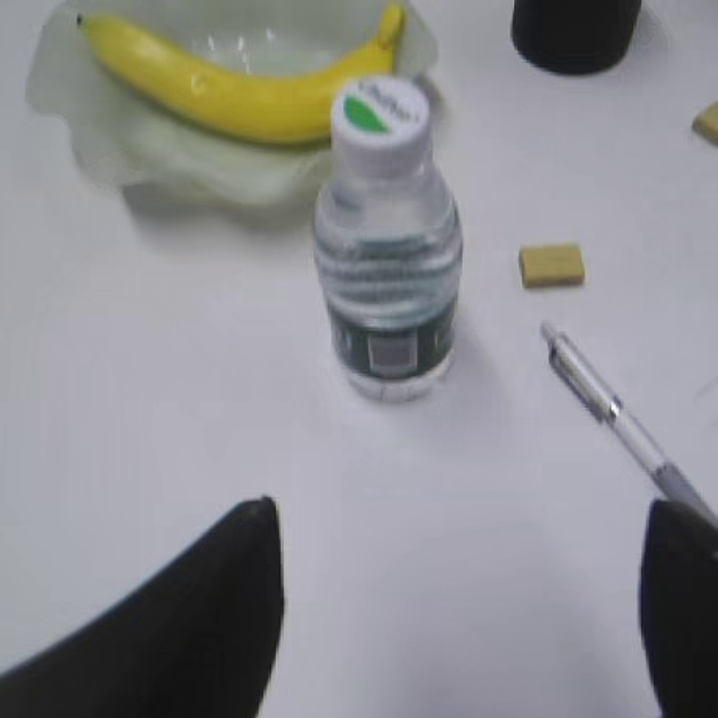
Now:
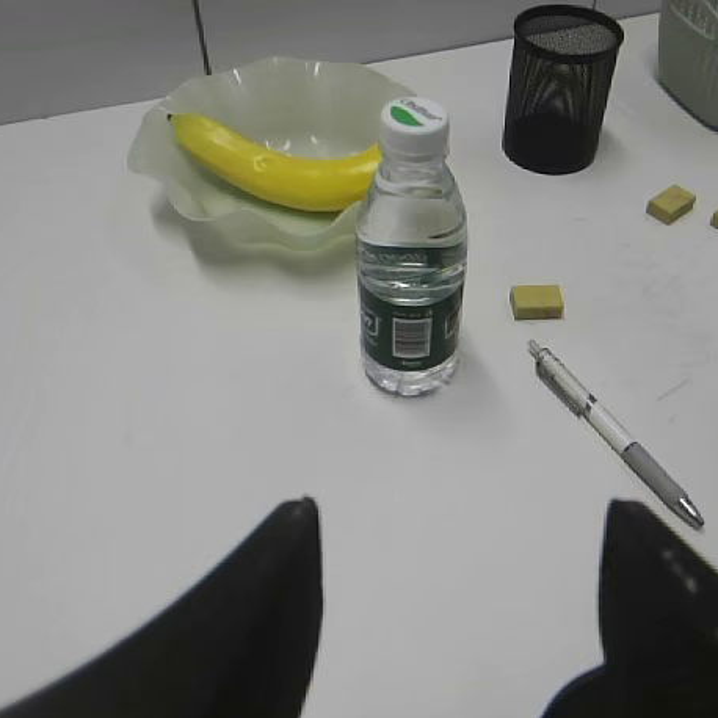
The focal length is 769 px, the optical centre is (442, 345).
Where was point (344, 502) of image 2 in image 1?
[318, 553]
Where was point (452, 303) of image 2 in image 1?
[441, 320]
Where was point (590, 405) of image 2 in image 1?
[614, 412]
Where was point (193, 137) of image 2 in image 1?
[111, 50]
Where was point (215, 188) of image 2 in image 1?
[151, 109]
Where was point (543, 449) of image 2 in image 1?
[557, 473]
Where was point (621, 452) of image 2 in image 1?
[652, 472]
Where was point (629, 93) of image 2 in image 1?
out of view
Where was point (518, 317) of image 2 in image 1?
[528, 286]
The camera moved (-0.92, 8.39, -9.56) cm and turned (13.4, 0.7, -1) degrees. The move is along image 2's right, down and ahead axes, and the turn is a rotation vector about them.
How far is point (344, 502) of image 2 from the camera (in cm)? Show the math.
In image 1: (318, 553)
Lens distortion: small
Without the rotation = (318, 553) rotated by (-13.4, -0.7, 1) degrees = (290, 761)
Shift in y = 761 - 502 = 259 px
Pixels from centre = 761 - 345 = 416 px
Depth = (focal length · move down - pixels from centre · move ahead) / shift = (769 · 8.39 - 416 · (-9.56)) / 259 = (6451.91 - (-3976.96)) / 259 = 10428.87 / 259 = 40.3 cm
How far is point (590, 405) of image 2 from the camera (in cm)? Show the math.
In image 1: (614, 412)
Lens distortion: small
Without the rotation = (614, 412) rotated by (-13.4, -0.7, 1) degrees = (610, 603)
Shift in y = 603 - 405 = 198 px
Pixels from centre = 603 - 345 = 258 px
Depth = (focal length · move down - pixels from centre · move ahead) / shift = (769 · 8.39 - 258 · (-9.56)) / 198 = (6451.91 - (-2466.48)) / 198 = 8918.39 / 198 = 45.0 cm
